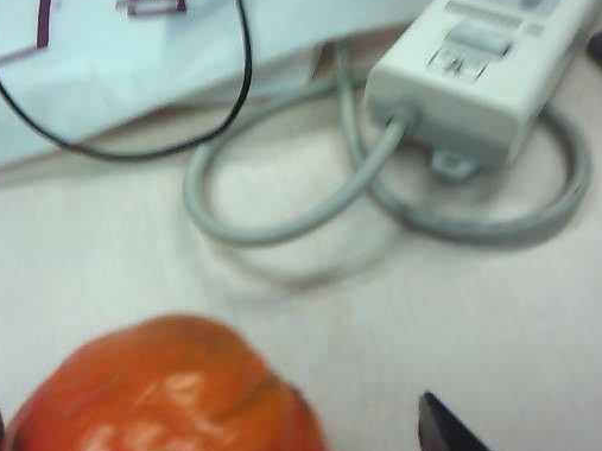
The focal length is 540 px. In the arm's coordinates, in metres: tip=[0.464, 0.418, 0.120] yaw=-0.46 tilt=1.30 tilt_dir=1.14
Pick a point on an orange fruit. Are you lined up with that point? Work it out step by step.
Orange fruit: pixel (168, 399)
Spot straight below the gripper: (208, 400)
Error right in the picture ≈ -0.003 m
Error up in the picture ≈ -0.006 m
Picture right, in the arm's axes = (cos(yaw), sin(yaw)) = (cos(-0.46), sin(-0.46)) = (0.896, -0.444)
Picture up, in the arm's axes = (-sin(yaw), cos(yaw)) = (0.444, 0.896)
Move = error right · picture right + error up · picture up = -0.003 · (0.896, -0.444) + (-0.006) · (0.444, 0.896) = (-0.005, -0.004) m
New position = tip + move = (0.464, 0.418) + (-0.005, -0.004) = (0.459, 0.414) m
Length of the move = √((-0.005)² + (-0.004)²) = 0.006 m
Lined up (within 0.02 m)? 0.006 < 0.02, so yes
